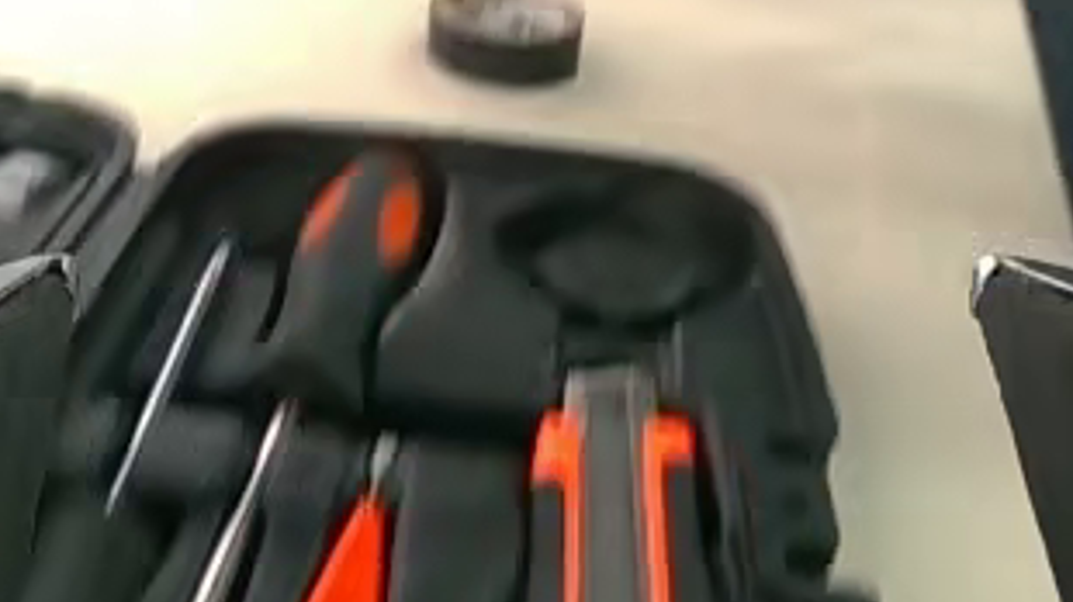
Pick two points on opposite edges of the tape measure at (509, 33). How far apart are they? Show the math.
Actual size ≈ 4.8 cm
Edge pixels: (432, 26), (580, 40)
Size in pixels = √((580 − 432)² + (40 − 26)²) = 149 px
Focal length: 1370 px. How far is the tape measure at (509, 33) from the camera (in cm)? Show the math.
Depth = focal length × actual size ÷ size in pixels = 1370 × 4.8 ÷ 149 = 44.1 cm
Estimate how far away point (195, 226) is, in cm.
32.3
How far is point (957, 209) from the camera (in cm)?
37.7
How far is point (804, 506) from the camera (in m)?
0.230
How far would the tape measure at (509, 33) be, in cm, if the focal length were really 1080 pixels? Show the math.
Depth = focal length × actual size ÷ size in pixels = 1080 × 4.8 ÷ 149 = 34.8 cm
